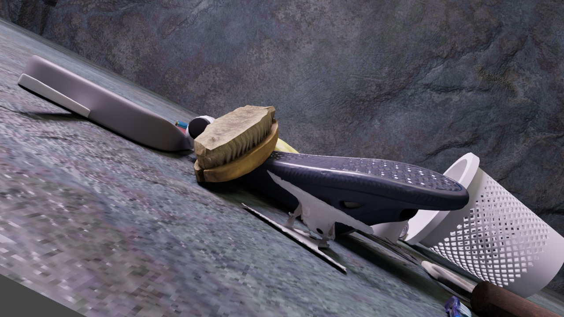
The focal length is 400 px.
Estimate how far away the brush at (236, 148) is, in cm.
41.5
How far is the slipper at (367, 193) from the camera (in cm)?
43.1
